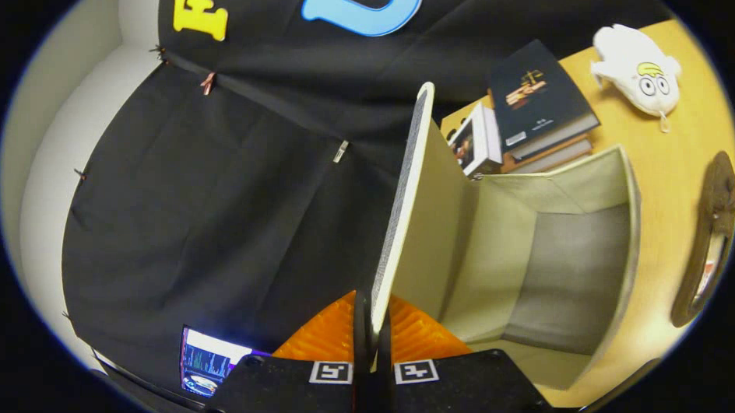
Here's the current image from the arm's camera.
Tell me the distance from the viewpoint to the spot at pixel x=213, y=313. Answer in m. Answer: around 0.769 metres
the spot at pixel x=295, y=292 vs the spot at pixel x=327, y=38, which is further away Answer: the spot at pixel x=295, y=292
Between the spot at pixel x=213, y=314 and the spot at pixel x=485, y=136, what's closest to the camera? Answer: the spot at pixel x=485, y=136
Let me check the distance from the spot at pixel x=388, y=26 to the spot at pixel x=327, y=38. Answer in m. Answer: around 0.192 metres
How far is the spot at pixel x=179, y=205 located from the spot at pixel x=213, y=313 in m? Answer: around 0.480 metres
